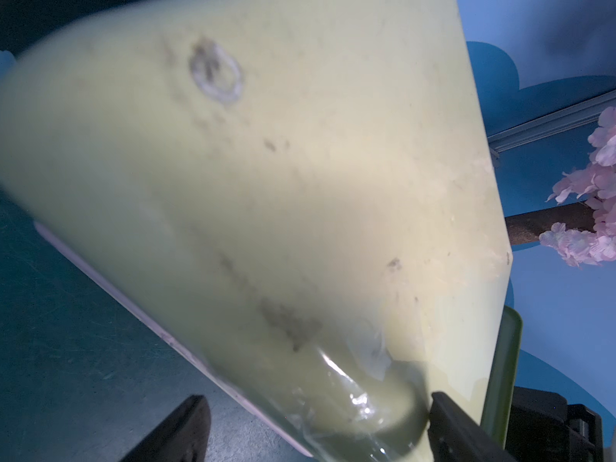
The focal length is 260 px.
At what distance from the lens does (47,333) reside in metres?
0.192

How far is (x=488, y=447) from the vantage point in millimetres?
62

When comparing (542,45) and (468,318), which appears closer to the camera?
(468,318)

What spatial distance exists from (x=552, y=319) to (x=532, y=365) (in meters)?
0.126

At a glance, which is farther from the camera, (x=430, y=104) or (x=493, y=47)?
(x=493, y=47)

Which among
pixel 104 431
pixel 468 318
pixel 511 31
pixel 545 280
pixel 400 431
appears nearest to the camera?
pixel 400 431

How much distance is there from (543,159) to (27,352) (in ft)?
2.715

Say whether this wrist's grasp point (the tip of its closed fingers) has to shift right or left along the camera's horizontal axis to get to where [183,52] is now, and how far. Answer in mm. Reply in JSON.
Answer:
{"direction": "left", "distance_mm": 26}

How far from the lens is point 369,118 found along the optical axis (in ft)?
0.227

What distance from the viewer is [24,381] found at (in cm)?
18.3

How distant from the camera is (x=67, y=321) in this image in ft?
0.652

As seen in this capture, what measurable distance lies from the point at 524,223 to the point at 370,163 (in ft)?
1.723

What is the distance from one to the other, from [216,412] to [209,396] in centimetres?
1.7

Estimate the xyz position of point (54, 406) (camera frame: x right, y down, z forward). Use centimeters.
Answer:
(-18.0, 11.7, 18.9)

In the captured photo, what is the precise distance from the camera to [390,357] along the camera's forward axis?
7.9cm

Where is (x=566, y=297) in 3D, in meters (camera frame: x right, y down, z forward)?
(0.589, 0.141, 0.552)

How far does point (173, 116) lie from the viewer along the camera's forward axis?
45 mm

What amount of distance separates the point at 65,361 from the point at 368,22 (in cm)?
27.1

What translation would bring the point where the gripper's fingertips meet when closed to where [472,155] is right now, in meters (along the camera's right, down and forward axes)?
(0.080, -0.089, 0.036)

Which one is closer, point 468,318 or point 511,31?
point 468,318

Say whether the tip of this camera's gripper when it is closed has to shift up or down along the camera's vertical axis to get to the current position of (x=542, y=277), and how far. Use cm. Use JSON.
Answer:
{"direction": "down", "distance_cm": 5.0}

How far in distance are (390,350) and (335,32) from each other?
0.083 metres

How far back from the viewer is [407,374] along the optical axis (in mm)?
83

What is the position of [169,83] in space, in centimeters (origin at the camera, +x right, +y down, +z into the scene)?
(-2.3, -2.3, 4.5)

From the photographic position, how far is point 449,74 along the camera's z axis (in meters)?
0.109

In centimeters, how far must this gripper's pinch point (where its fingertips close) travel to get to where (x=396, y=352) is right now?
3.2

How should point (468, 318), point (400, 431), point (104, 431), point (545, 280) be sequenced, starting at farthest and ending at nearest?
point (545, 280), point (104, 431), point (468, 318), point (400, 431)
